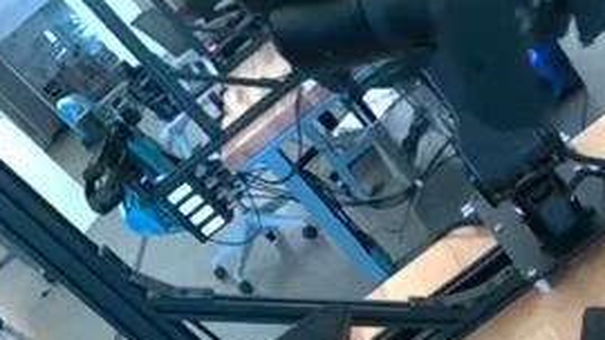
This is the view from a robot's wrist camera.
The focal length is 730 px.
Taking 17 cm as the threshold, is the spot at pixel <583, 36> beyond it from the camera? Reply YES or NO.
YES

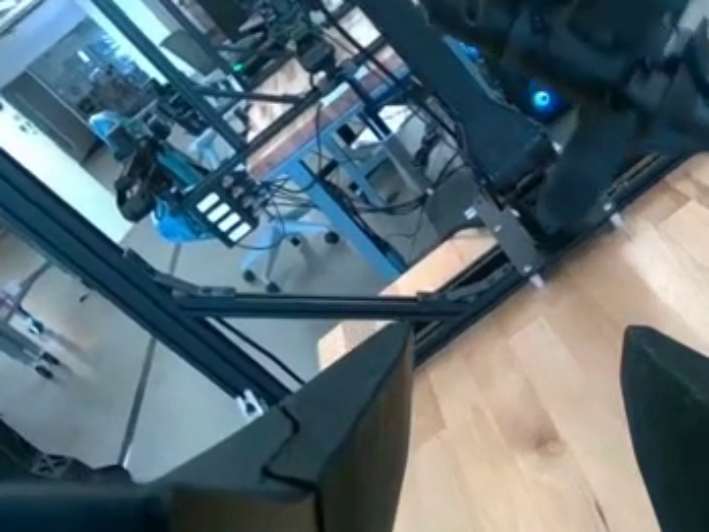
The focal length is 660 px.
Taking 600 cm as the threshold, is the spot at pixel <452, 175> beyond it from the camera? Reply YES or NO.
NO

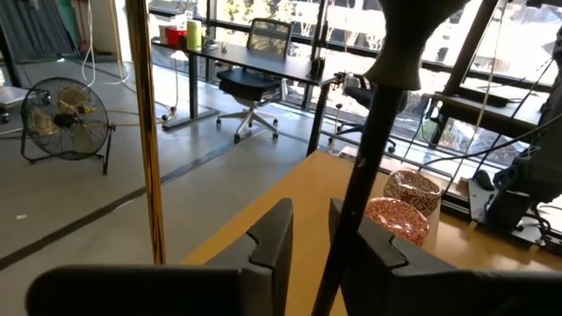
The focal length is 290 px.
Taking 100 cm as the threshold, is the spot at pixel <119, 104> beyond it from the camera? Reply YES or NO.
YES

